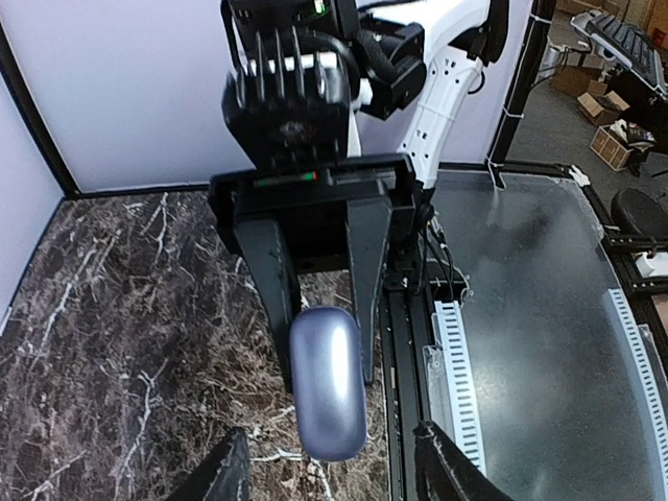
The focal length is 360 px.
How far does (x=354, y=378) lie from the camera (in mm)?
126

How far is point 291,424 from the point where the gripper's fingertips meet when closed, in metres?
0.374

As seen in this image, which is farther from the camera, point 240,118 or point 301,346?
point 301,346

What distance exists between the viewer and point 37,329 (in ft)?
1.605

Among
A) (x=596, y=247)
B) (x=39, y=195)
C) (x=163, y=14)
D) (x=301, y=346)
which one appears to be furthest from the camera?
(x=39, y=195)

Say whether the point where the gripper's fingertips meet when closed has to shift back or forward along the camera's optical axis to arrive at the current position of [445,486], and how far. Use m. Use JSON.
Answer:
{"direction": "back", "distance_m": 0.033}

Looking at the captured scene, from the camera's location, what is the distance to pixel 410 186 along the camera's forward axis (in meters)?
0.172

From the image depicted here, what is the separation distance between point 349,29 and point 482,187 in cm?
59.9

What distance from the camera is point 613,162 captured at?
2021mm

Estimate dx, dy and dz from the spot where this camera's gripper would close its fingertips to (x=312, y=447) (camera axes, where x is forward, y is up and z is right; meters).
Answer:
(0.028, -0.019, -0.007)

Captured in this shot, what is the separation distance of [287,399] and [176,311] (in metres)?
0.223

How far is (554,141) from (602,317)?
88.59 inches

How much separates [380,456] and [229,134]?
62.5cm

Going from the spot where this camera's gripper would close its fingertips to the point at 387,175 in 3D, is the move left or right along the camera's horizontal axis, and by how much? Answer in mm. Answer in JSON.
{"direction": "right", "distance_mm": 27}

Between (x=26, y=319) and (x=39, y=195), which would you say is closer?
(x=26, y=319)

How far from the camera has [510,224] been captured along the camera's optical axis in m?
0.629

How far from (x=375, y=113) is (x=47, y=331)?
2.062ft

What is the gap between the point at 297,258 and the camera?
0.655 feet

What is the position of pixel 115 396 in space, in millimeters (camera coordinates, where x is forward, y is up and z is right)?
(434, -212, -308)

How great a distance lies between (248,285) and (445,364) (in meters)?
0.320

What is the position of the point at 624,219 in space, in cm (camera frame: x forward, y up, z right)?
(98.3, 11.6, 109.0)

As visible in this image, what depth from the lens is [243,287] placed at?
553mm

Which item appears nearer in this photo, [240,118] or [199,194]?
[240,118]

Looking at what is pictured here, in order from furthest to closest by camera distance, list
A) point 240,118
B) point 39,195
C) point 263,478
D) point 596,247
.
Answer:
point 39,195 > point 596,247 > point 263,478 > point 240,118

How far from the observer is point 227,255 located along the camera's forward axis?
0.591 meters

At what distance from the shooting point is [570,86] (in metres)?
2.635

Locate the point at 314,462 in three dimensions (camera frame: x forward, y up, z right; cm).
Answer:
(39.3, -26.2, -1.3)
